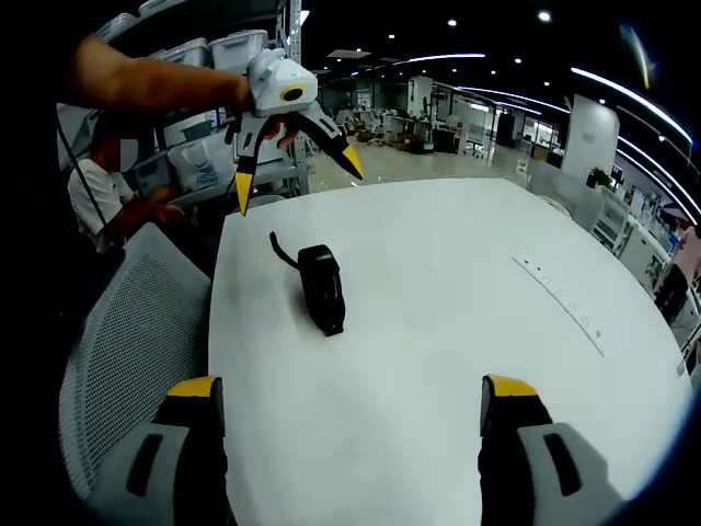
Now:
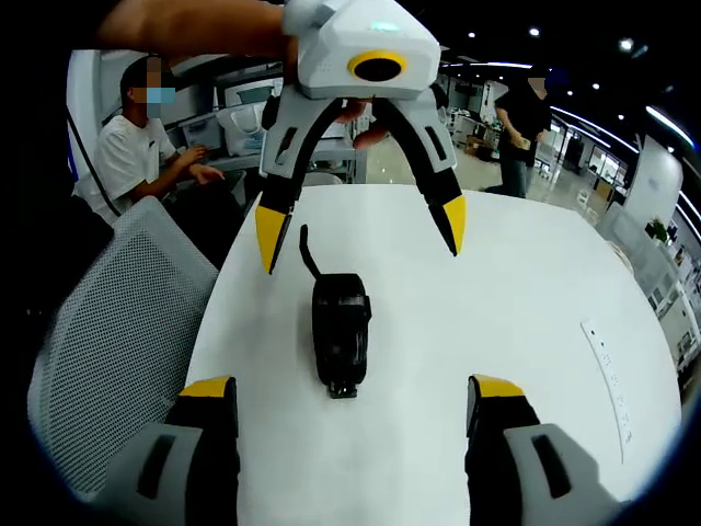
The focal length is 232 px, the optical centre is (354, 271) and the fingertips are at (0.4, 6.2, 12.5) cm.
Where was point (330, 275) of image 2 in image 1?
[307, 249]
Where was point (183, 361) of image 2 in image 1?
[199, 350]
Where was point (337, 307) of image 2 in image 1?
[316, 262]
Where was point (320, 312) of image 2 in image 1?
[305, 270]
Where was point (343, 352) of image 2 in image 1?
[329, 295]
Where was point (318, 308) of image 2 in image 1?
[303, 267]
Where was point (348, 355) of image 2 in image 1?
[331, 294]
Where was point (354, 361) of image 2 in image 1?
[335, 296]
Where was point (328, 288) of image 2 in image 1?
[308, 255]
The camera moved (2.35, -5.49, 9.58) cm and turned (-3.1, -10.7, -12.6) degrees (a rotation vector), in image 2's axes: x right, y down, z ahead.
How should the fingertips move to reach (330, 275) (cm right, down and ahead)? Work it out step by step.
Match in image 1: (307, 249)
Lens distortion: small
With the camera's turn undone = (307, 249) rotated by (3.1, 10.7, 12.6) degrees = (358, 232)
Shift in y = 232 - 275 = -43 px
Pixels from centre = 232 - 271 = -39 px
Depth = (focal length * move down - pixels from centre * move ahead) / shift = (232 * (-5.49) - (-39) * 9.58) / (-43) = (-1273.68 - (-373.62)) / (-43) = -900.06 / (-43) = 20.9 cm
Right of the camera = (x - centre x) * depth / focal length = (330 - 354) * 20.9 / 232 = -2.2 cm
Down from the camera = (y - centre y) * depth / focal length = (275 - 271) * 20.9 / 232 = 0.4 cm
Offset = (right, down, depth) - fingertips = (-2.2, 0.4, 20.9) - (0.4, 6.2, 12.5) = (-2.6, -5.8, 8.4) cm
If I closed now, would that point be between the fingertips? no
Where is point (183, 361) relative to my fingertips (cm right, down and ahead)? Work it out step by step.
Match in image 1: (199, 350)
Lens distortion: too large to triangulate
Depth by eye ≈ 22.0 cm
Right of the camera ≈ -21.9 cm
Down from the camera ≈ 11.5 cm
Offset = (right, down, depth) - fingertips = (-21.9, 11.5, 22.0) - (0.4, 6.2, 12.5) = (-22.3, 5.3, 9.5) cm
If I closed now, would that point be between the fingertips? no
